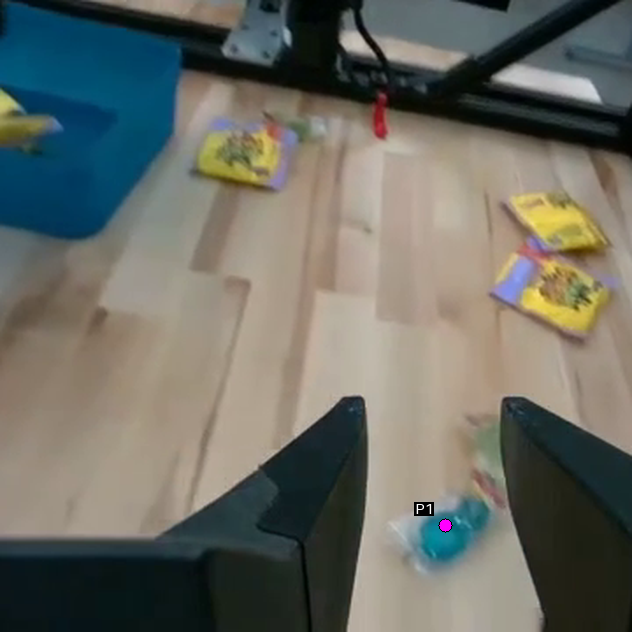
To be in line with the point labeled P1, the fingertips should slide 20 millimetres right.
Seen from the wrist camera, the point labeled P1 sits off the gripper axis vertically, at 141 millimetres down.
